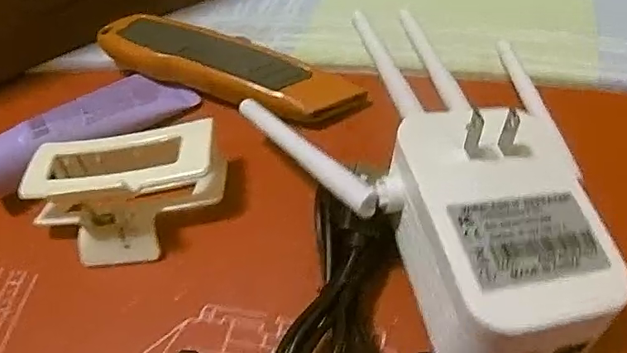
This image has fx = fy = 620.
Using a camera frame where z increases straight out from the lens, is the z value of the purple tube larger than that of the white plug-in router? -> yes
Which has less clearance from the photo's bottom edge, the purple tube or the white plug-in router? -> the white plug-in router
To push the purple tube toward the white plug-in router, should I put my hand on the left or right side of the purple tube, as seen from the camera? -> left
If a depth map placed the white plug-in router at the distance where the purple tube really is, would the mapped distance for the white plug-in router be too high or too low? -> too high
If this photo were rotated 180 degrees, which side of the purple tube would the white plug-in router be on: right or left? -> left
